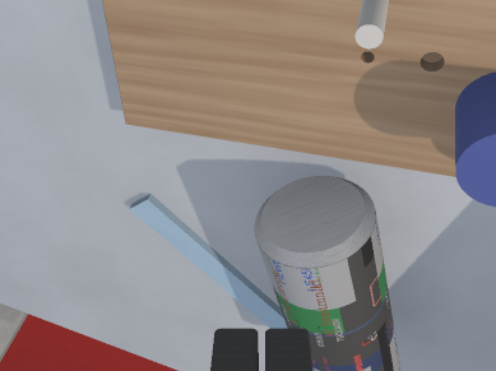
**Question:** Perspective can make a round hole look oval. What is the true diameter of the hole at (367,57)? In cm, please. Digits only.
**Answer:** 0.5

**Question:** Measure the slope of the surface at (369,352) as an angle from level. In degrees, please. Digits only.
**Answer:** 41

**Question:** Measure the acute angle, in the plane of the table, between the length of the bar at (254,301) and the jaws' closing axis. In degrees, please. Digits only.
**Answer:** 49

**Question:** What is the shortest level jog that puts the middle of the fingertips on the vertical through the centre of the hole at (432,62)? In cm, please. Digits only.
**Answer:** 4.4

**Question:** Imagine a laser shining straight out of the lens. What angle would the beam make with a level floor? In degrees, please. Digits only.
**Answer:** 42

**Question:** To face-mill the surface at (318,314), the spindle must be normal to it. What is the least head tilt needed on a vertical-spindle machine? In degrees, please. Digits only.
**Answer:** 1

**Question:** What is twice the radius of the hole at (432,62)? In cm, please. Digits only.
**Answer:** 0.8

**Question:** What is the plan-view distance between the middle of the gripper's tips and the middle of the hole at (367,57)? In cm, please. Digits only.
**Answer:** 3.5

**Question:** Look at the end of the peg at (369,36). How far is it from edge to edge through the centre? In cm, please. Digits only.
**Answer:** 0.8

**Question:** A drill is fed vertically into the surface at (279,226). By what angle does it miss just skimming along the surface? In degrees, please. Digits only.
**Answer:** 0

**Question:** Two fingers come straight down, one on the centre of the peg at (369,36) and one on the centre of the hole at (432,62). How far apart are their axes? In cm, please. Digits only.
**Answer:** 3.8

